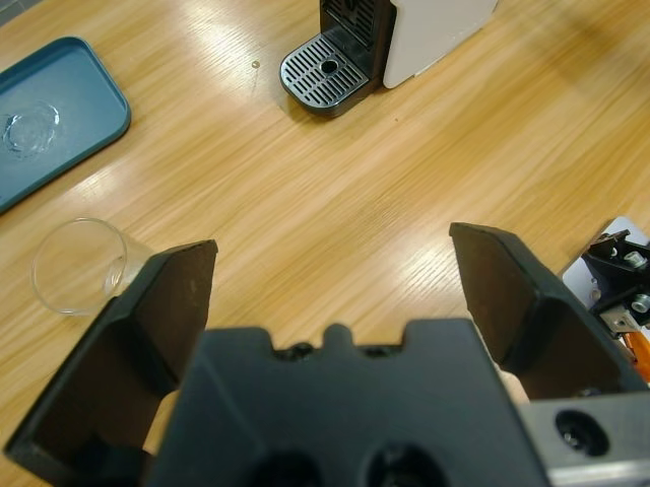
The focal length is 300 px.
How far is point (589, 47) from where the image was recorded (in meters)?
0.376

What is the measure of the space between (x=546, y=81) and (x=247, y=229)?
400 millimetres

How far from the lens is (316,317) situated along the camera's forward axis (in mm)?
296

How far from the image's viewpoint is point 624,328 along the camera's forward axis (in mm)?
266

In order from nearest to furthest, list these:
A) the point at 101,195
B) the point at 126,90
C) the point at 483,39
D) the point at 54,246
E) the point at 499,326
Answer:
the point at 499,326
the point at 54,246
the point at 101,195
the point at 126,90
the point at 483,39

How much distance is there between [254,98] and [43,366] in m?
0.349

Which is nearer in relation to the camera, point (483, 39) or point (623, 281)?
point (623, 281)

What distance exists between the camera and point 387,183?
0.329 m

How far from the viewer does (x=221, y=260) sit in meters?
0.307

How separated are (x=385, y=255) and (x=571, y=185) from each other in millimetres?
225

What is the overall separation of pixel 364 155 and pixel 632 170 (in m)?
0.309

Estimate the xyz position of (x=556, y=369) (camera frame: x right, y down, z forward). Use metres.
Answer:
(0.055, 0.026, 0.073)

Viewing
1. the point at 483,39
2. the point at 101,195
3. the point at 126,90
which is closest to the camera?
the point at 101,195

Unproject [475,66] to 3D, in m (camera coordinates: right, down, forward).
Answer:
(0.175, -0.240, 0.365)

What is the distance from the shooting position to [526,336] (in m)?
0.079

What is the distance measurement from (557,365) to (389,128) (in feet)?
1.065

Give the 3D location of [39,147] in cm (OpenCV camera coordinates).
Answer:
(-32.6, -12.9, 32.7)

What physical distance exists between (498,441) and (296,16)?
18.84 inches

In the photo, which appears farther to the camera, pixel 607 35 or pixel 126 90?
pixel 607 35

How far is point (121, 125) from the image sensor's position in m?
0.325

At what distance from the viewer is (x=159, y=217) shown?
315 millimetres

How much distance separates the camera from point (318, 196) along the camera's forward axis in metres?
0.324
